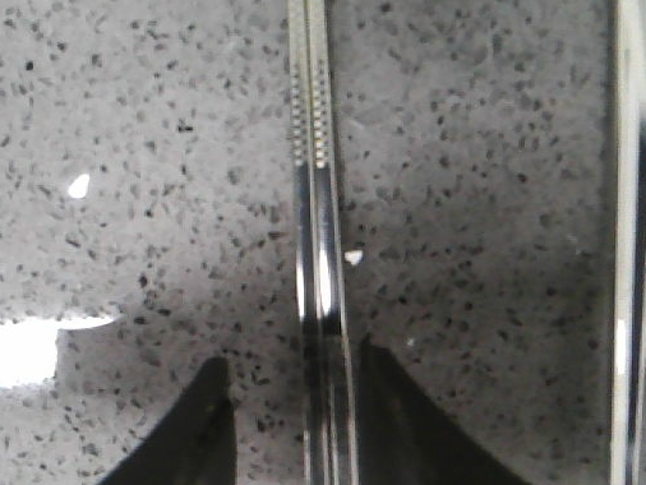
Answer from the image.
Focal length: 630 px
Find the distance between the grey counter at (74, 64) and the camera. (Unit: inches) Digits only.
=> 4.8
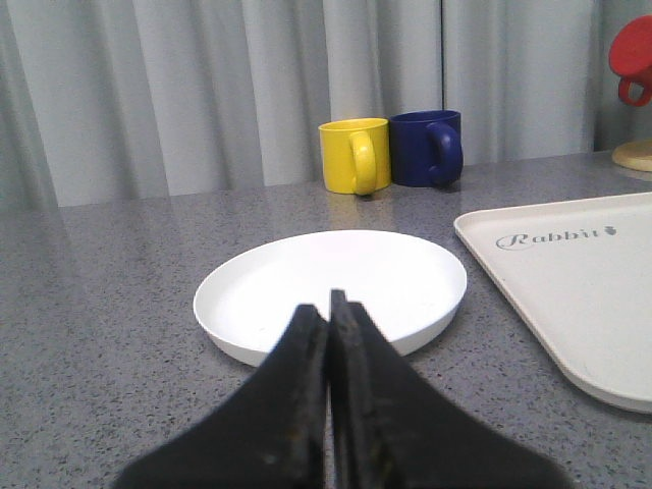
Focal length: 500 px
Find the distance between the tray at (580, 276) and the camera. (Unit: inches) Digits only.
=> 13.7
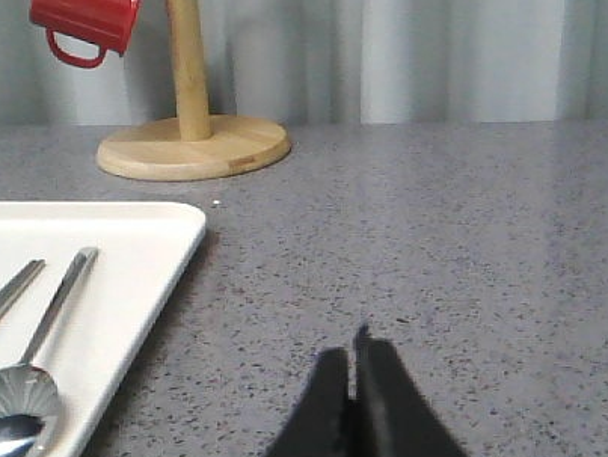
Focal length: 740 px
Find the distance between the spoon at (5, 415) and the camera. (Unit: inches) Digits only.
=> 10.9
